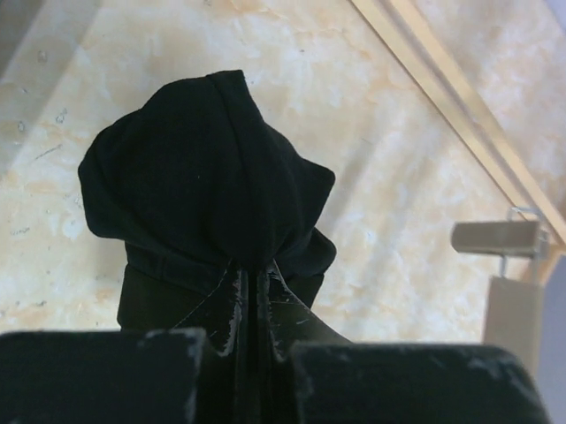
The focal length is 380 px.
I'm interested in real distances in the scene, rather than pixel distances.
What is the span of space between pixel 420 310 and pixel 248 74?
12.79 inches

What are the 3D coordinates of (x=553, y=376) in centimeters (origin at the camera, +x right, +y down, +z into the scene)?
(36.8, 22.6, 54.8)

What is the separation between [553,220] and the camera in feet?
1.589

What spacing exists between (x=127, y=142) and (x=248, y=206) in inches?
2.12

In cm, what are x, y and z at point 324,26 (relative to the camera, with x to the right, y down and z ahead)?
(3.5, -16.0, 33.0)

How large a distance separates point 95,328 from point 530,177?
45.7 centimetres

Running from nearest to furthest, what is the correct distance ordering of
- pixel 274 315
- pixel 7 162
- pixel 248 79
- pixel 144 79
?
pixel 274 315 → pixel 7 162 → pixel 144 79 → pixel 248 79

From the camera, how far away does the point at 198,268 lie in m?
0.140

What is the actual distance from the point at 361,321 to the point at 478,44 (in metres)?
0.323

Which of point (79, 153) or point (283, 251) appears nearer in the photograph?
point (283, 251)

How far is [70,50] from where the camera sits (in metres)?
0.240

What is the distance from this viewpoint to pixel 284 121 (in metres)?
0.325

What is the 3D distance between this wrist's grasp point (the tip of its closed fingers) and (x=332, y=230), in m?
0.228

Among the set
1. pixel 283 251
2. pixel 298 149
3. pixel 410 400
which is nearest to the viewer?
pixel 410 400

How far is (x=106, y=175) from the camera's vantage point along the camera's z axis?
0.464ft

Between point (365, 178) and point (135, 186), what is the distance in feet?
0.910

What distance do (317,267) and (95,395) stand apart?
15.3 centimetres

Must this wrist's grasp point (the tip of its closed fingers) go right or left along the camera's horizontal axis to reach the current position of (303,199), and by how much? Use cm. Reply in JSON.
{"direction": "right", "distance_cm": 2.0}

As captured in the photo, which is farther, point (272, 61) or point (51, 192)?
point (272, 61)

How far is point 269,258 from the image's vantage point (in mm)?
129

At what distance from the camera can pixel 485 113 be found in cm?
38.0

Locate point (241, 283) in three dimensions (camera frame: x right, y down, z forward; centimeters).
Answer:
(-1.2, 2.0, 10.9)

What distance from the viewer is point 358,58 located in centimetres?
35.2

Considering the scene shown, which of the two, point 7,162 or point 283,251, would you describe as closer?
point 283,251

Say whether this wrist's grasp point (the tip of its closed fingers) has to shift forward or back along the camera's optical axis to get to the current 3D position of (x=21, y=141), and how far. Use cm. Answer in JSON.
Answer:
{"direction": "forward", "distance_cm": 8.6}

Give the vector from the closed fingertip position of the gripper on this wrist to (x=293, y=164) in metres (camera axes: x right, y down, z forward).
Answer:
(0.016, -0.038, 0.004)

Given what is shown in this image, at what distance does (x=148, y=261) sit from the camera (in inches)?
5.78
